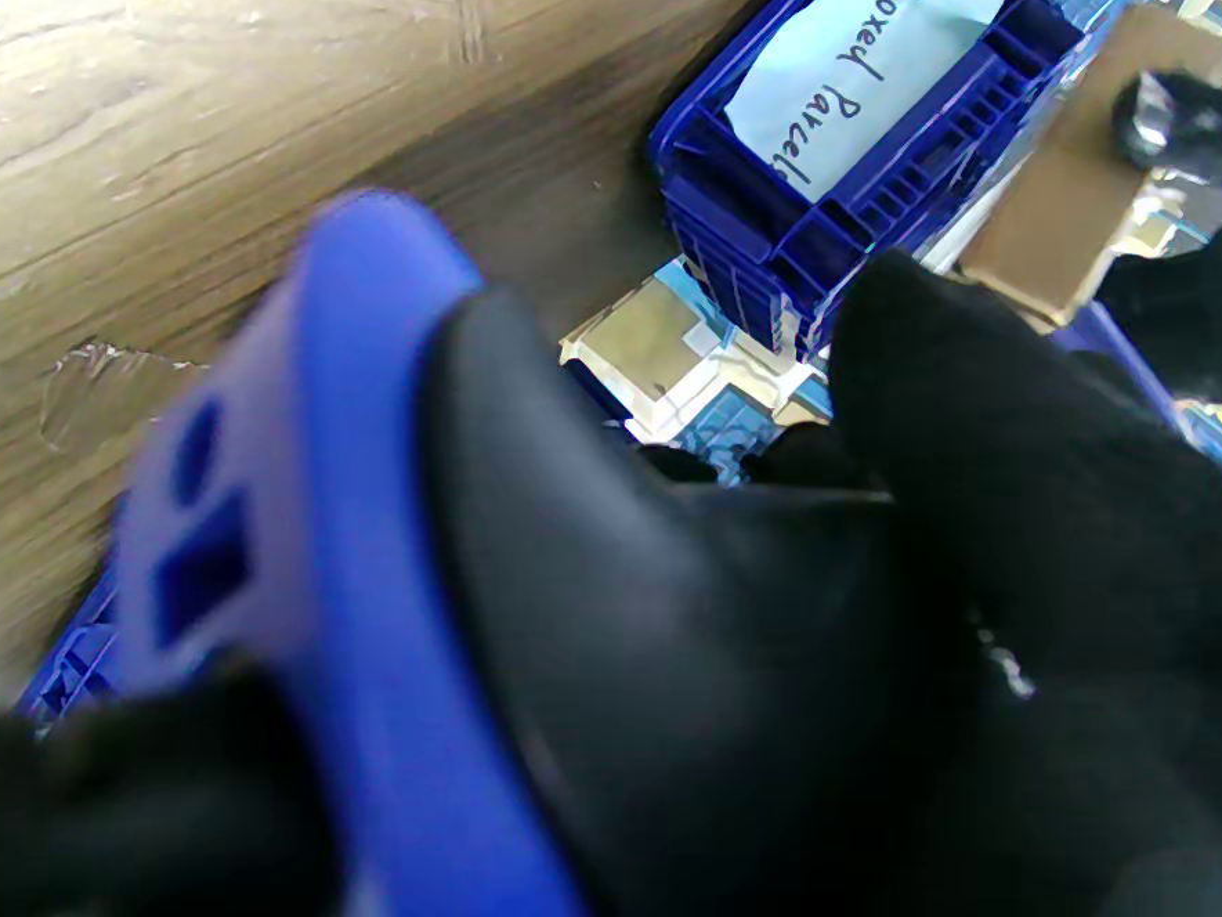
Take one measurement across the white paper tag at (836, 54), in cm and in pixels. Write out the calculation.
Actual size ≈ 8.1 cm
Edge pixels: (785, 24), (915, 102)
Apparent size = √((915 - 785)² + (102 - 24)²) = 152 px
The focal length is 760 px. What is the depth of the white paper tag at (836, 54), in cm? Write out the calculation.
Depth = focal length × actual size / apparent size = 760 × 8.1 / 152 = 40.5 cm
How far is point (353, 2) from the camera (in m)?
0.23
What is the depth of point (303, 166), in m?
0.27
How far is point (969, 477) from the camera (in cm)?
6.8
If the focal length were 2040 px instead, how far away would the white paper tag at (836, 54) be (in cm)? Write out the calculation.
Depth = focal length × actual size / apparent size = 2040 × 8.1 / 152 = 108.7 cm
